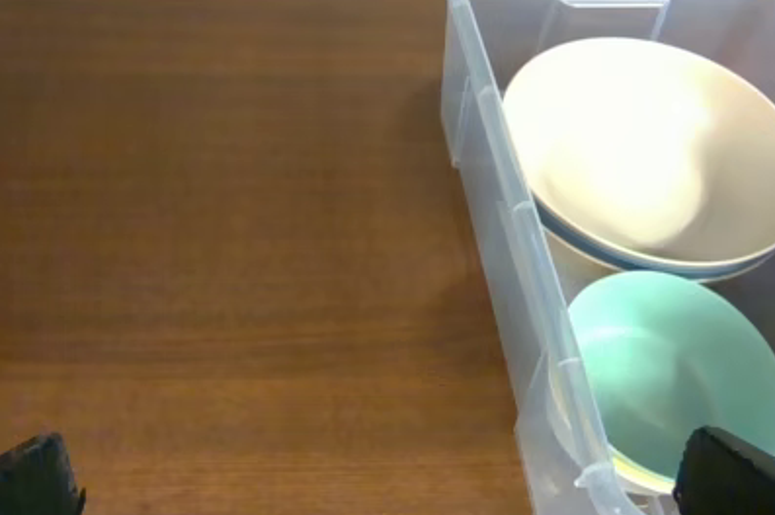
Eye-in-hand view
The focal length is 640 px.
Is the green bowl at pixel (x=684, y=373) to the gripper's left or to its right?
Right.
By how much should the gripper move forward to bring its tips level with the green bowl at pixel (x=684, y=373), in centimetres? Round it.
23 centimetres.
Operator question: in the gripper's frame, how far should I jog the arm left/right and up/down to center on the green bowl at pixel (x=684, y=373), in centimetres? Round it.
Right 18 centimetres / down 16 centimetres.
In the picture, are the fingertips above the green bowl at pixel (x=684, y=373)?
No.
